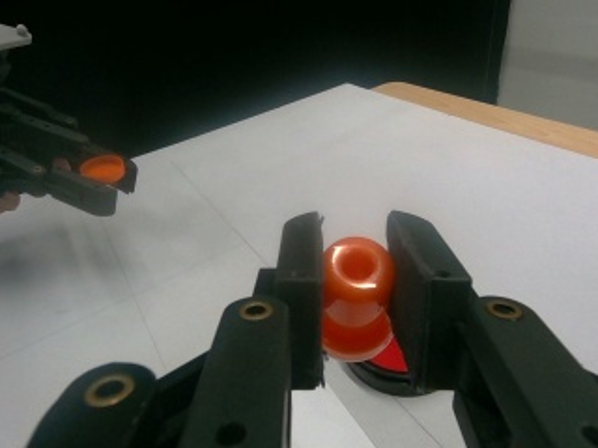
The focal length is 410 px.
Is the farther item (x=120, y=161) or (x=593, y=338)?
(x=120, y=161)

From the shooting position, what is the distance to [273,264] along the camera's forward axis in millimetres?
303

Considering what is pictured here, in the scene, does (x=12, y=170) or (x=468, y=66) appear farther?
(x=468, y=66)

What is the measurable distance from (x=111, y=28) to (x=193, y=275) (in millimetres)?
406

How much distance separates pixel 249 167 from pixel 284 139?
70mm

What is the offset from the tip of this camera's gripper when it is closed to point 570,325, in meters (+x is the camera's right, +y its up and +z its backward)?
(0.139, -0.051, -0.108)

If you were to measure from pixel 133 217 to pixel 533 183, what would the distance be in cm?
35.8

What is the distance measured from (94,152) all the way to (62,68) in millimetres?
320

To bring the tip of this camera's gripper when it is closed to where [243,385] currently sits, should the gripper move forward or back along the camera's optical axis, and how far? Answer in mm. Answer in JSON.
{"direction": "back", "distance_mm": 59}

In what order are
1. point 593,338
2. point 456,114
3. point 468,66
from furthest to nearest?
point 468,66, point 456,114, point 593,338

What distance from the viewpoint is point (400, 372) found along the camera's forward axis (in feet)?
0.656

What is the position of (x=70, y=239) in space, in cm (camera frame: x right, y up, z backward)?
(-20.3, -1.4, -37.0)

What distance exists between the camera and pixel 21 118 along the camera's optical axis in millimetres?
287

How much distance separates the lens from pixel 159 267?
1.047ft

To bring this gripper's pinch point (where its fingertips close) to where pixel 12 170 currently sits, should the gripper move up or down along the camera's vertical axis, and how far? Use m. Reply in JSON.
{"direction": "up", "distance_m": 0.039}

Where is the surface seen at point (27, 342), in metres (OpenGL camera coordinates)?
(-0.179, -0.078, -0.276)

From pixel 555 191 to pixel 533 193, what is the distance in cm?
1.8

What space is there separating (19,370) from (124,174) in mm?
137

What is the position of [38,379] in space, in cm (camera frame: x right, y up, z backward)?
(-15.5, -9.3, -24.9)

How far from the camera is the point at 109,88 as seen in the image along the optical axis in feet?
1.808

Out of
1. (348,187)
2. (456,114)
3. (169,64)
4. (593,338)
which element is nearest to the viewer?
(593,338)

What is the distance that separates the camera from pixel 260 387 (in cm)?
5.3

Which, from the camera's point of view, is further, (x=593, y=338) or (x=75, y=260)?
(x=75, y=260)

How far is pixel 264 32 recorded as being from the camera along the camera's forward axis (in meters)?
0.689

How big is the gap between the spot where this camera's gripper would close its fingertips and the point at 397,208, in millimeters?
235

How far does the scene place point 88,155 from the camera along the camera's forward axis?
287mm

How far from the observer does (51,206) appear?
1.394 ft
